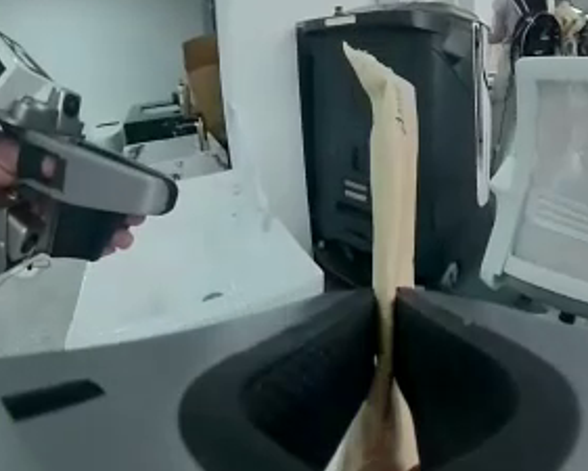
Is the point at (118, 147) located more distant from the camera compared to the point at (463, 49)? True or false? true
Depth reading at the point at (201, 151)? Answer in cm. ~150.0cm
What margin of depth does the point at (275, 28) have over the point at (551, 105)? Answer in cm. ~53.9cm
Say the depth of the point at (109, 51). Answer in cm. ~342.6cm
